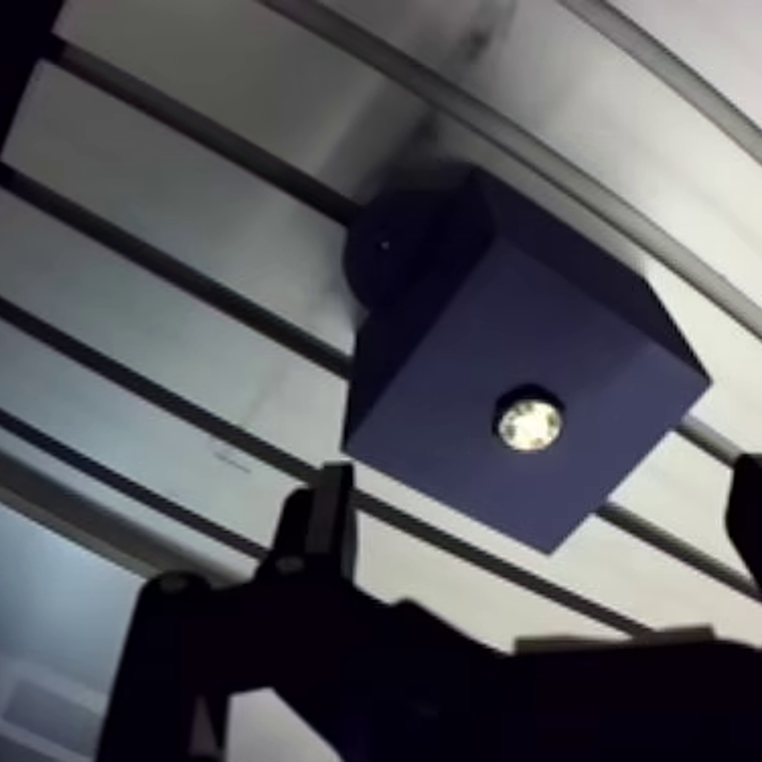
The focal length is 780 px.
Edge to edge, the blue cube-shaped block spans 0.110 meters.
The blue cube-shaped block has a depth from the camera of 0.193 meters.
